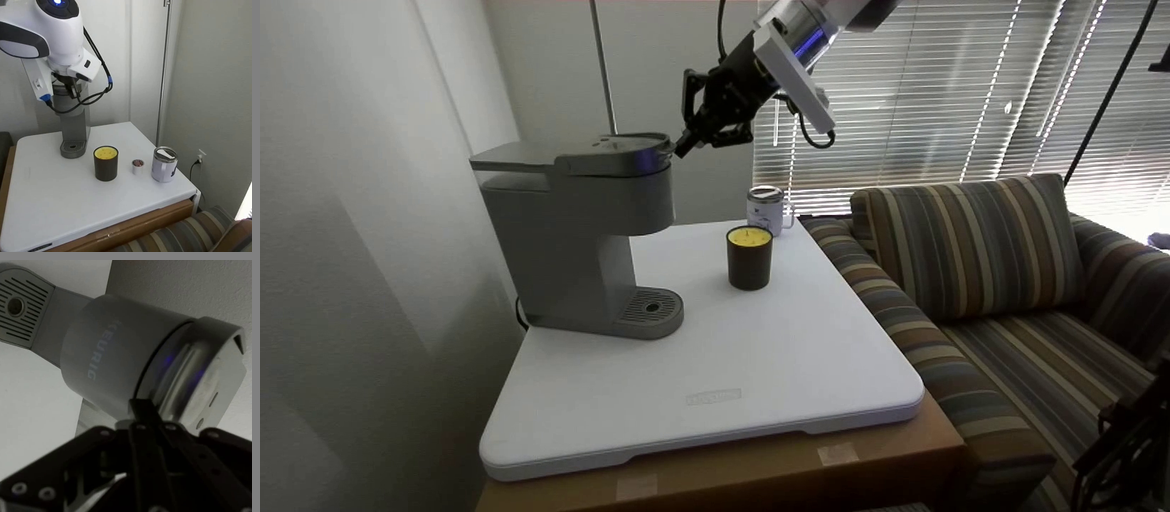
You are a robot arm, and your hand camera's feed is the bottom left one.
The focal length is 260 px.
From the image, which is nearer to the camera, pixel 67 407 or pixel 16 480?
pixel 16 480

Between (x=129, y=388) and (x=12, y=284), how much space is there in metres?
0.253

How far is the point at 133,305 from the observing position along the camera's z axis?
220mm

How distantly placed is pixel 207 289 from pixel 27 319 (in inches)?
16.55

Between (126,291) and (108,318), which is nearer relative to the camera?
(108,318)

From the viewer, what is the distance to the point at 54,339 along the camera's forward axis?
366mm

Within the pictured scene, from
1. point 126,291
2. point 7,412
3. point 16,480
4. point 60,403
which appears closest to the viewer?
point 16,480

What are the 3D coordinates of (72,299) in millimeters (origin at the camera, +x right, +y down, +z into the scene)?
(-77, -125, 362)

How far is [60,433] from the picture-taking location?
0.605 meters

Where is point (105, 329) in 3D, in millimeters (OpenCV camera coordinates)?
(-17, -45, 207)

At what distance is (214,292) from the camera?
599 millimetres

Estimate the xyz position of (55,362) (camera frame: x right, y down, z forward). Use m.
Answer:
(-0.102, -0.035, 0.362)

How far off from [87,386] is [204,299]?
489 millimetres

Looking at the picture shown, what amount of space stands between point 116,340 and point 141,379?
39 millimetres

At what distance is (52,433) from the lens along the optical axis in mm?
584

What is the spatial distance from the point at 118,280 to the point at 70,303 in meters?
0.409

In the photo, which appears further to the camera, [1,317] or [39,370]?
[39,370]

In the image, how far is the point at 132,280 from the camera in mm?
701

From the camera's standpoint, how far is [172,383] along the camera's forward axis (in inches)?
7.00

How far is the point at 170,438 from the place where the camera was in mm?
122

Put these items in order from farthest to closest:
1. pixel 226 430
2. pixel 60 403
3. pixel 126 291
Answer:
pixel 126 291
pixel 226 430
pixel 60 403

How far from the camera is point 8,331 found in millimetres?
354

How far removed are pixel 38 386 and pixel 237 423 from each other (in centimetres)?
46.5
